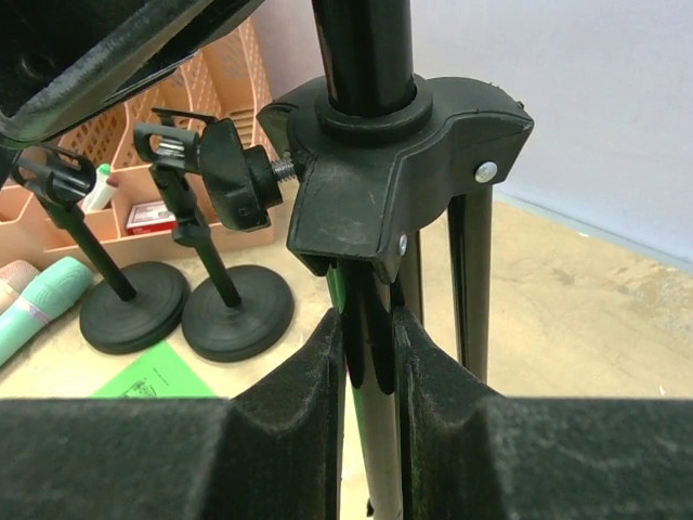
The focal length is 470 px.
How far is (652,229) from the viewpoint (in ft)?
1.572

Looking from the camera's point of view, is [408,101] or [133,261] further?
[133,261]

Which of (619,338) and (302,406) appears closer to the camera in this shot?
(302,406)

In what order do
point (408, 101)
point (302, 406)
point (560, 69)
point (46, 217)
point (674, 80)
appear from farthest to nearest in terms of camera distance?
point (46, 217) → point (560, 69) → point (674, 80) → point (408, 101) → point (302, 406)

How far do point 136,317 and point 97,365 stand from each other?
0.187 feet

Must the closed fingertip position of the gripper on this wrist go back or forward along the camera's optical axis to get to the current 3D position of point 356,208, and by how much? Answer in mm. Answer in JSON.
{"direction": "back", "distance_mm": 54}

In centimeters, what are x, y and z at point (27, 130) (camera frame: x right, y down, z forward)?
(-5.9, -2.4, 9.1)

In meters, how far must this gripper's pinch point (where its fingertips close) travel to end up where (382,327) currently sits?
0.027

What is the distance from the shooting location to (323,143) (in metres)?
0.103

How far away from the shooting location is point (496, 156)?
11.2 cm

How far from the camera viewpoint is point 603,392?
1.237ft

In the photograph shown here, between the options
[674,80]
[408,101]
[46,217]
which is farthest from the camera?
[46,217]

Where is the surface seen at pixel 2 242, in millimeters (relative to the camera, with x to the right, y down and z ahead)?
(-359, -18, 511)

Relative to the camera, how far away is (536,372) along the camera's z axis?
399 mm

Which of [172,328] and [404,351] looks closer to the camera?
[404,351]

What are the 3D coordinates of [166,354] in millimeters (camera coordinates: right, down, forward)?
(-174, 92, 466)

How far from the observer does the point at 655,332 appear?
16.01 inches

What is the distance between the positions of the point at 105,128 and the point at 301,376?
28.70 inches

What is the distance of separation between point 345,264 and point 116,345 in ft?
1.406

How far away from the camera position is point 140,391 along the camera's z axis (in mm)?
442

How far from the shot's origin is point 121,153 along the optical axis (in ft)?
1.862

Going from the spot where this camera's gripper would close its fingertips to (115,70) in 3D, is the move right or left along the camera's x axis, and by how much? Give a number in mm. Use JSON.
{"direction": "left", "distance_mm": 48}

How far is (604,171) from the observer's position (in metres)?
0.476

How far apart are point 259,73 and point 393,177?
61.5 cm

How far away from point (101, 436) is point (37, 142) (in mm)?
83

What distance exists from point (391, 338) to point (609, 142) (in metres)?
0.440

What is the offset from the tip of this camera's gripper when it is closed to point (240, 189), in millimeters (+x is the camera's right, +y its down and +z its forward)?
(-30, -33, -47)
